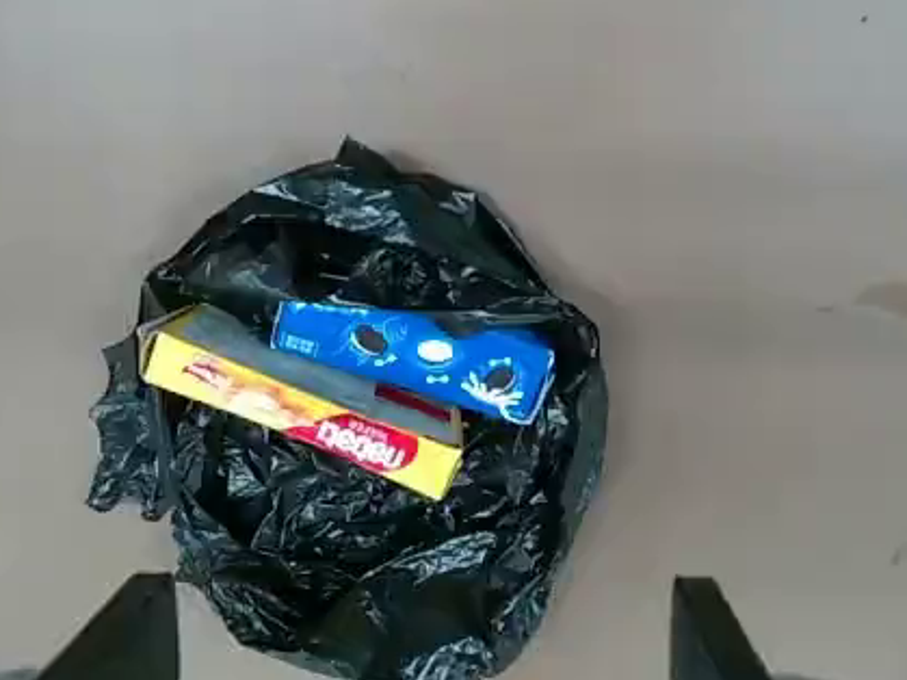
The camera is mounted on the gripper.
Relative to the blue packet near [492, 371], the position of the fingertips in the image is lower.
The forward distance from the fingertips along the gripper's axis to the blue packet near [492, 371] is 381 millimetres.
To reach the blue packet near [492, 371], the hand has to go right.
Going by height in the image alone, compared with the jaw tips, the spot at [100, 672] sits lower.
